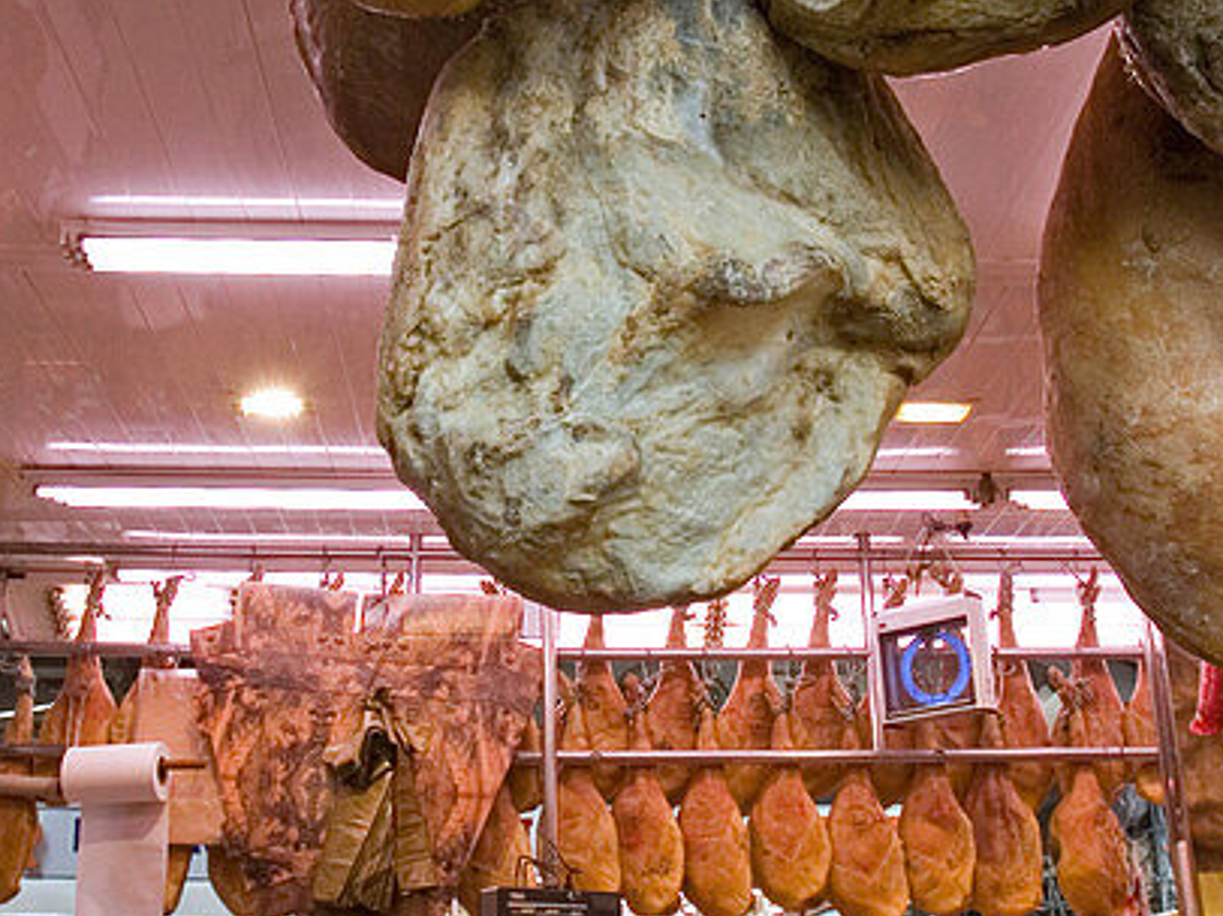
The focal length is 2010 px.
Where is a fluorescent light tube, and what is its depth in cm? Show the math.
Pixel: (224, 498)
Opposite edges: (31, 489), (420, 498)
Size in pixels = sqrt((420 - 31)^2 + (498 - 489)^2) = 389 px
Actual size ≈ 93.0 cm
Depth = focal length * actual size / size in pixels = 2010 * 93.0 / 389 = 480.5 cm
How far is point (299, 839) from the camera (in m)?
4.318
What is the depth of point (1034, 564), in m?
5.211
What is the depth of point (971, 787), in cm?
487.2
